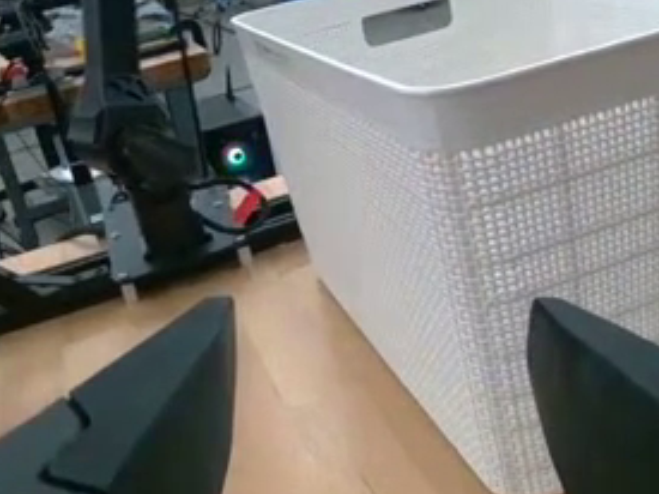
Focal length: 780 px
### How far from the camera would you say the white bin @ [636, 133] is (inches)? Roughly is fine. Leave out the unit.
12

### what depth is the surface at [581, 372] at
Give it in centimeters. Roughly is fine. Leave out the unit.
9

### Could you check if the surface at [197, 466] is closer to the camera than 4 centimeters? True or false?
False.

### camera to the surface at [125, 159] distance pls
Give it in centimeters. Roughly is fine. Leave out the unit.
66

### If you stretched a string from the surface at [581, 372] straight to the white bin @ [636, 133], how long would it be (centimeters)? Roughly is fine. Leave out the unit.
24

